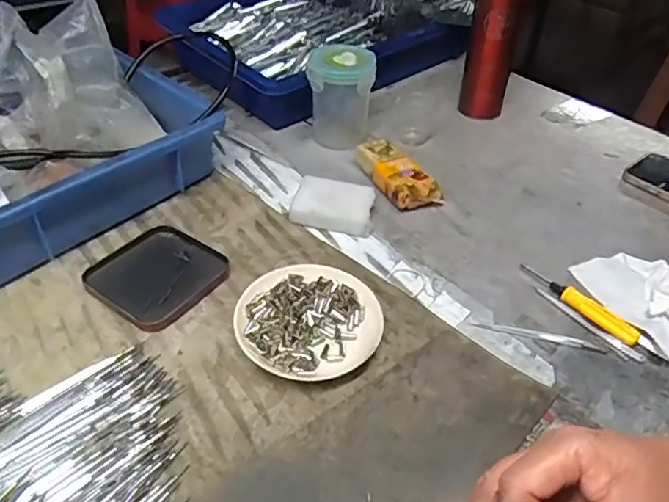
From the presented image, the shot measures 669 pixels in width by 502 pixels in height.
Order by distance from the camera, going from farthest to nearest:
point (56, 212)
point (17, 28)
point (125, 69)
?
point (125, 69)
point (17, 28)
point (56, 212)

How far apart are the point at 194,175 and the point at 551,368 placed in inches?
15.86

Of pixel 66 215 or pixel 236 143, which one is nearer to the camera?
pixel 66 215

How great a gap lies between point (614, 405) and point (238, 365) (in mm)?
288

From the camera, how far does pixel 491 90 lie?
714mm

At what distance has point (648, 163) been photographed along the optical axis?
64.3 cm

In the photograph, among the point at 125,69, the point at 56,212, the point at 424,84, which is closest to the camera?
the point at 56,212

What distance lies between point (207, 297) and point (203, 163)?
188 mm

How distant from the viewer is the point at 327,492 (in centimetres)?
36.5

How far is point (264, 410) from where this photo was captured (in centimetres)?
41.2

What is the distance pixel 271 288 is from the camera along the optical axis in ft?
1.59

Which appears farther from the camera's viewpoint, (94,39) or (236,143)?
(236,143)

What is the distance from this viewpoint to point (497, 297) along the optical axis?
1.652 ft

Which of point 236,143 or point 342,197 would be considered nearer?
point 342,197

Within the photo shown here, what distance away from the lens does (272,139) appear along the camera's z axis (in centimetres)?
68.7

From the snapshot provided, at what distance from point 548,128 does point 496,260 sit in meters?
0.28

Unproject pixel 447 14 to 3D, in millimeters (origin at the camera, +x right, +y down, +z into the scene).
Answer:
(157, -327, 769)

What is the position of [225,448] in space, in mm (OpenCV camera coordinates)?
(-76, 137, 388)

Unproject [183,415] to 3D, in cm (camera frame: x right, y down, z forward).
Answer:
(-11.0, 12.0, 40.5)

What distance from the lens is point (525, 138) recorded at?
709 mm

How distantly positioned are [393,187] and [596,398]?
0.28 meters

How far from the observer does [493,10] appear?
0.64 metres

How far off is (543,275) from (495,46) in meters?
0.30
